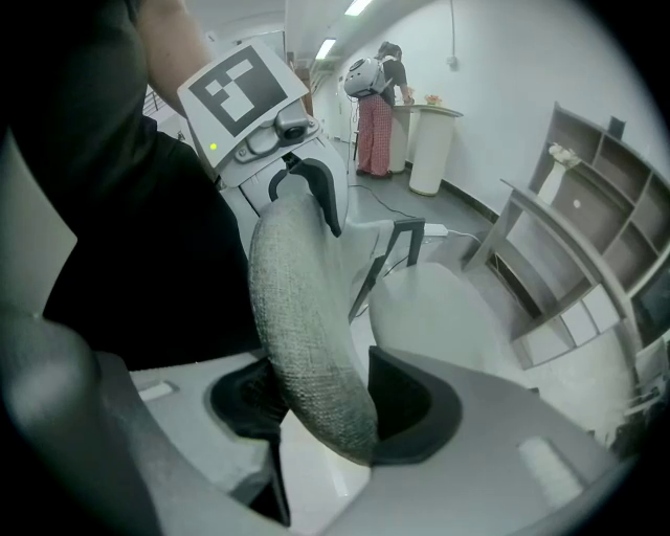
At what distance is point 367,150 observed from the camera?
148.5cm

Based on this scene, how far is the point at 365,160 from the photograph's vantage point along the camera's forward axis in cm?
157.0

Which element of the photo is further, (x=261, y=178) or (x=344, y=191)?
(x=344, y=191)

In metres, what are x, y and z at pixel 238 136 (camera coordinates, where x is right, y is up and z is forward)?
(-0.078, 0.103, 0.091)

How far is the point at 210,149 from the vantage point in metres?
0.09

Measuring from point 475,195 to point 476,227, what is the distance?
419mm

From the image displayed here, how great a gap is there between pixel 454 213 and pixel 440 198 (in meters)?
0.27

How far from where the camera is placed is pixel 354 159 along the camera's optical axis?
2162mm

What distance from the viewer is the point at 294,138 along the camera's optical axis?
0.384 feet

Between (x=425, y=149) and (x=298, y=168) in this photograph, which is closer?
(x=298, y=168)

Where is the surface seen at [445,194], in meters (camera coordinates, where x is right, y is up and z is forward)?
(1.125, 0.756, 1.355)

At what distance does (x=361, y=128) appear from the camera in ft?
4.46

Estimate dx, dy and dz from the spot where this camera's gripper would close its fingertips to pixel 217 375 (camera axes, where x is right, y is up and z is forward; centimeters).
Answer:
(-4.7, 0.4, -5.4)

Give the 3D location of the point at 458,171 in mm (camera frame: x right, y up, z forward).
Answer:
(1221, 967, 1206)

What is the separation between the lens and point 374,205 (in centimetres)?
120.1

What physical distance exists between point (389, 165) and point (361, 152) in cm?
36.7

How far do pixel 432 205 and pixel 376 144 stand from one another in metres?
0.86

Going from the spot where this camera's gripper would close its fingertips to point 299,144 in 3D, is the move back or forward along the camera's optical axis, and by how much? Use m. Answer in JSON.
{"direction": "forward", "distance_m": 0.024}

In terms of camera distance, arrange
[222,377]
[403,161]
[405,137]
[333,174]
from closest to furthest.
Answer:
[222,377]
[333,174]
[405,137]
[403,161]

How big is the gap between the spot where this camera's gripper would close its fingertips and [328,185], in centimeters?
15.1

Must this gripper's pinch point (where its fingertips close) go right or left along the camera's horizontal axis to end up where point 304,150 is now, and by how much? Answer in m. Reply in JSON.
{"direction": "left", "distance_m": 0.025}

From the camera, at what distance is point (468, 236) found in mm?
933

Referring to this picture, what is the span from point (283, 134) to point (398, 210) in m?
1.21

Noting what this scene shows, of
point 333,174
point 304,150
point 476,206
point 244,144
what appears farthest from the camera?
point 476,206

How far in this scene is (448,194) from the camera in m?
1.36

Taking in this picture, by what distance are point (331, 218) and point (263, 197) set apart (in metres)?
0.08

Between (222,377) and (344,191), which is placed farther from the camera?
(344,191)
